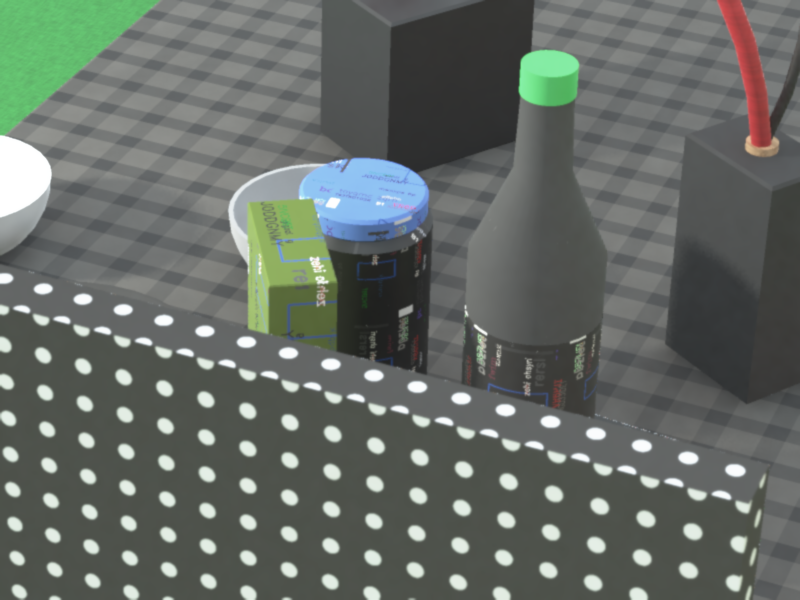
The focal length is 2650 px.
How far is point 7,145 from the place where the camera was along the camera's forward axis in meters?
1.804

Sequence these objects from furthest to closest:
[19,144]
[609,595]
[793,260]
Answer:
1. [19,144]
2. [793,260]
3. [609,595]

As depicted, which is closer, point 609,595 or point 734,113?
point 609,595

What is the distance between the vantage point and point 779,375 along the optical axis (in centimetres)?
165.4

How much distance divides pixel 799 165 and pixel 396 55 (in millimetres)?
344

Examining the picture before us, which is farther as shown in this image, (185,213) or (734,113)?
(734,113)

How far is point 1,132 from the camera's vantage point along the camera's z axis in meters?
3.363

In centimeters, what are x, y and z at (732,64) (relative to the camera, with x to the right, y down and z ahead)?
(25.5, -18.1, 203.8)

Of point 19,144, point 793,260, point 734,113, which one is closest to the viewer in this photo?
point 793,260

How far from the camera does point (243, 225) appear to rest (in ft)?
5.756

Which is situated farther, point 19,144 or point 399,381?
point 19,144

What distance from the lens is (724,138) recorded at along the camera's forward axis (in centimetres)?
161.5

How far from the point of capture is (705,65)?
6.678 feet

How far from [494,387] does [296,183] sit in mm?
376

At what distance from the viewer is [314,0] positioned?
2111 mm

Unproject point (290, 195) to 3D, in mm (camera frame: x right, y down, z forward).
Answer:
(-74, -70, 1785)

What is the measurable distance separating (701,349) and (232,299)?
1.012 feet

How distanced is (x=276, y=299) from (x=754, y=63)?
32.6 centimetres

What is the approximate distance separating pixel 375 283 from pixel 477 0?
35.0 centimetres

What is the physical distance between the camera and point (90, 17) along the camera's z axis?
3.641m

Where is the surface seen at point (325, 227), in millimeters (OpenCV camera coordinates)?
(-43, -42, 1549)

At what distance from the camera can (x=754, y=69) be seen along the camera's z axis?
1.554 m

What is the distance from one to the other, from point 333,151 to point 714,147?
15.14 inches
